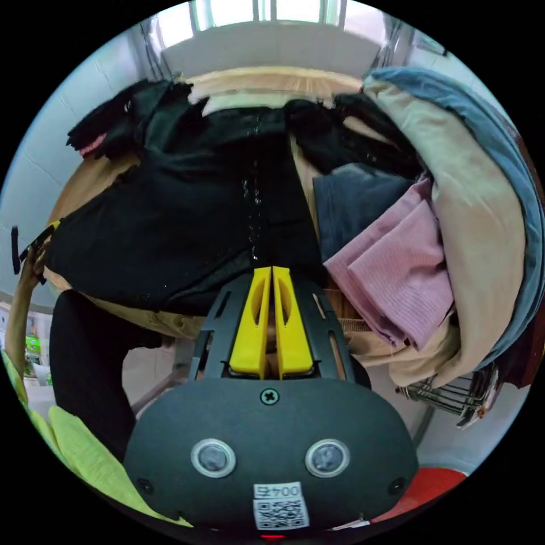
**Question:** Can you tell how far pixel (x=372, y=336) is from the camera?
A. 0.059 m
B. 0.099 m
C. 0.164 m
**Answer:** C

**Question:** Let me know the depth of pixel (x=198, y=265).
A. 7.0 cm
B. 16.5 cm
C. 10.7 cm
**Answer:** B

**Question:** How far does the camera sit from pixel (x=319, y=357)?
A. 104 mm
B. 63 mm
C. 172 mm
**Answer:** B

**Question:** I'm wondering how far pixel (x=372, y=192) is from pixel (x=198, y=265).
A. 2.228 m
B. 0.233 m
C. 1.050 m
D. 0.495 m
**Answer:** B

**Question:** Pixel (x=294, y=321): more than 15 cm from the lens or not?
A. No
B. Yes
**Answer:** A

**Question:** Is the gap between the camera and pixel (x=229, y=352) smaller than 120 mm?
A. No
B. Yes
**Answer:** B

